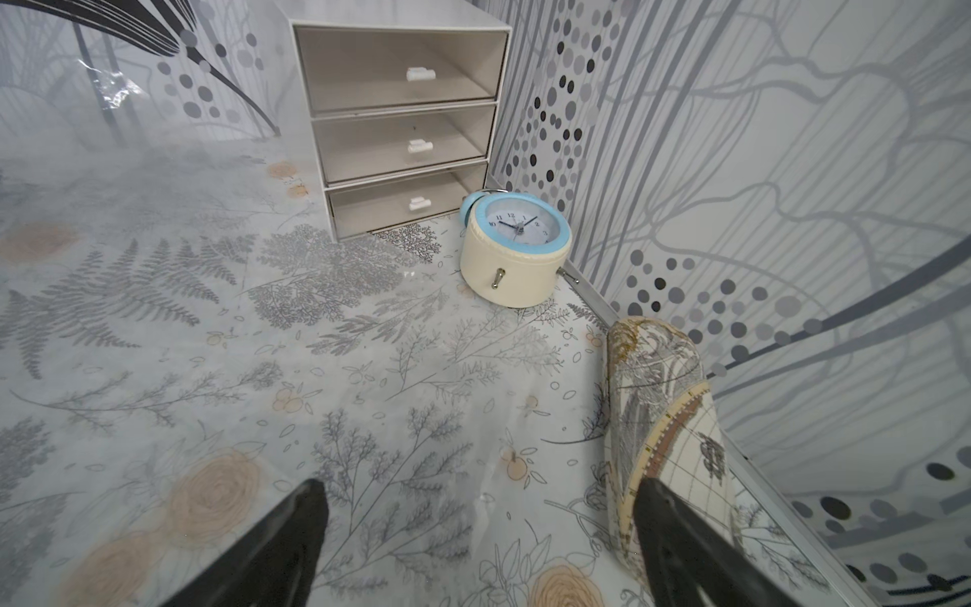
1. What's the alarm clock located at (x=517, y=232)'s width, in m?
0.081 m.
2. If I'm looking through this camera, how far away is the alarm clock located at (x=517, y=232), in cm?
26.7 cm.
